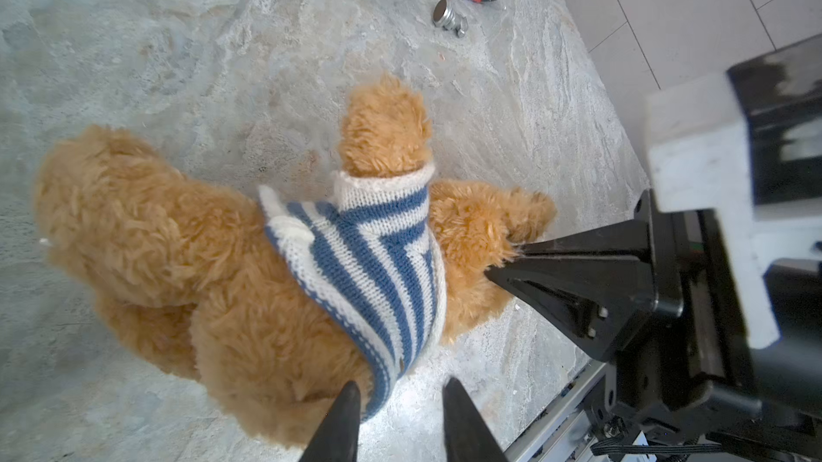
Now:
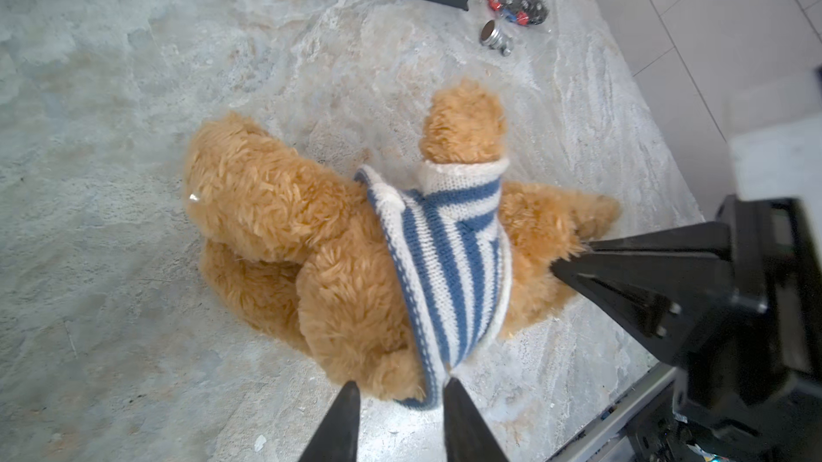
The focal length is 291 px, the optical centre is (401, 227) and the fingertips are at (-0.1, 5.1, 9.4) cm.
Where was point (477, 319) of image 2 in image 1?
[419, 334]
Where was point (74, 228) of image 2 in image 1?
out of view
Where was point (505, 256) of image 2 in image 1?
[438, 268]
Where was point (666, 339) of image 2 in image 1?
[596, 340]
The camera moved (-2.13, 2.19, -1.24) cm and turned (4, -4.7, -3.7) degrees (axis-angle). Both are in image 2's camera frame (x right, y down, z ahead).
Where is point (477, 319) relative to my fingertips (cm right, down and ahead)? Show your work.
In image 1: (419, 334)
Lens distortion: small
Without the rotation = (419, 334) rotated by (-4, 4.7, 3.7) degrees = (436, 360)
Parallax in x = 436 − 477 = -41 px
Pixels from centre = 436 − 401 = 35 px
Depth = (focal length × move right − pixels from centre × move ahead) / parallax = (291 × (-2.13) − 35 × (-1.24)) / (-41) = (-619.83 − (-43.4)) / (-41) = -576.43 / (-41) = 14.1 cm
Right of the camera ≈ 3.7 cm
Down from the camera ≈ 4.2 cm
From the fingertips = (right, down, depth) − fingertips = (3.7, 4.2, 14.1) − (-0.1, 5.1, 9.4) = (3.8, -0.9, 4.7) cm
Is that point where the fingertips would close? no
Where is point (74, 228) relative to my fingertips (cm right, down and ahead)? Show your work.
In image 1: out of view, so can't triangulate
Estimated depth ≈ 20.2 cm
Right of the camera ≈ -22.7 cm
Down from the camera ≈ -0.1 cm
From the fingertips = (right, down, depth) − fingertips = (-22.7, -0.1, 20.2) − (-0.1, 5.1, 9.4) = (-22.6, -5.2, 10.8) cm
Is that point where the fingertips would close? no
